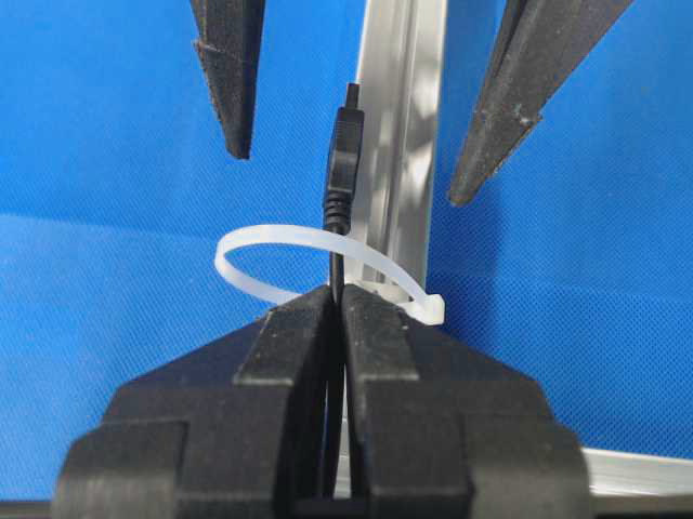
<question>Kindly provide the distance between point x=395, y=314 and point x=221, y=270.
[A] 6.8 cm
[B] 13.0 cm</question>
<answer>[A]</answer>
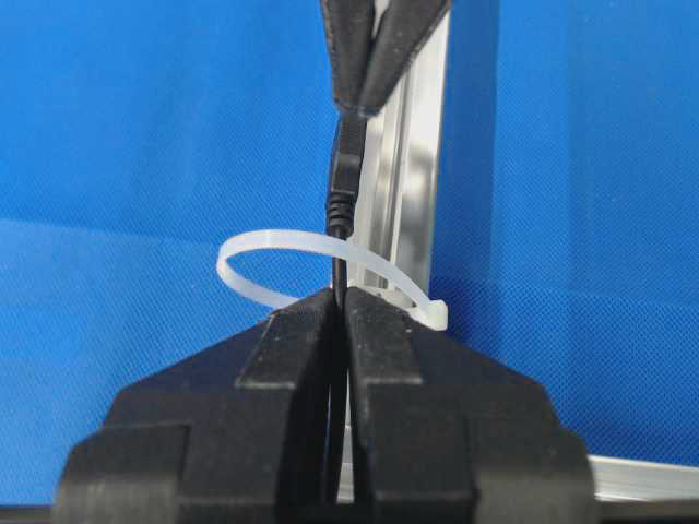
<question>Kindly provide the distance between point x=73, y=272 and point x=533, y=338.
[A] 3.7 cm
[B] 7.6 cm
[C] 15.6 cm</question>
<answer>[C]</answer>
